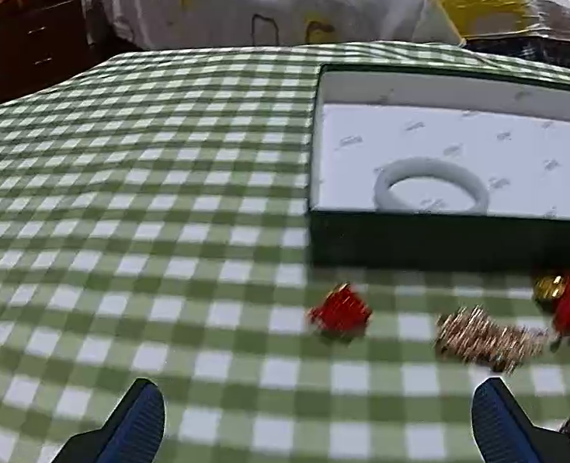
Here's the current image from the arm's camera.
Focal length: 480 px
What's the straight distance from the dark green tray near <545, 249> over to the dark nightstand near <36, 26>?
215.8 cm
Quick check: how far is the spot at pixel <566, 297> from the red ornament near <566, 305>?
0.6 cm
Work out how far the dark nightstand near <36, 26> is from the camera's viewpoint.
174.8 cm
